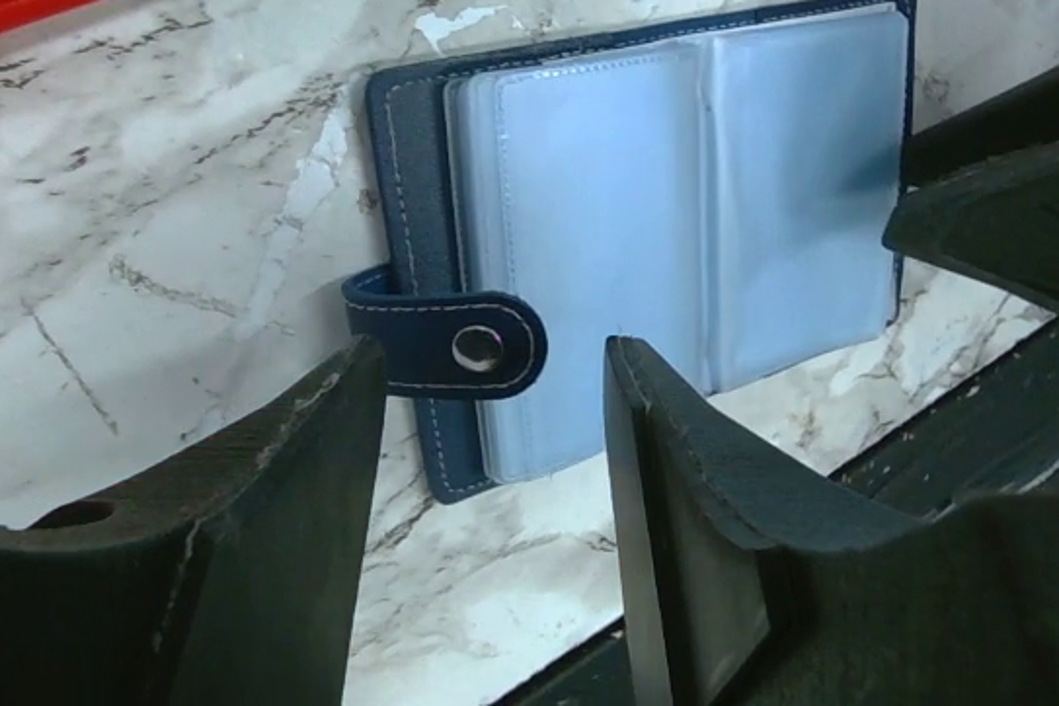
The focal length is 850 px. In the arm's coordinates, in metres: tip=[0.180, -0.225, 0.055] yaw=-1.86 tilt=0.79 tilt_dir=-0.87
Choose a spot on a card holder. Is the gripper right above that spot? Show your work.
Card holder: pixel (470, 344)
Where the gripper would land: (462, 330)
Error right in the picture ≈ 0.002 m
Error up in the picture ≈ -0.004 m
Picture right, in the arm's axes = (cos(yaw), sin(yaw)) = (cos(-1.86), sin(-1.86)) = (-0.285, -0.958)
Picture up, in the arm's axes = (-sin(yaw), cos(yaw)) = (0.958, -0.285)
Move = error right * picture right + error up * picture up = 0.002 * (-0.285, -0.958) + (-0.004) * (0.958, -0.285) = (-0.004, -0.001) m
New position = tip + move = (0.180, -0.225) + (-0.004, -0.001) = (0.176, -0.226) m
Distance to move = sqrt((-0.004)^2 + (-0.001)^2) = 0.004 m
Lined up (within 0.02 m)? 0.004 < 0.02, so yes
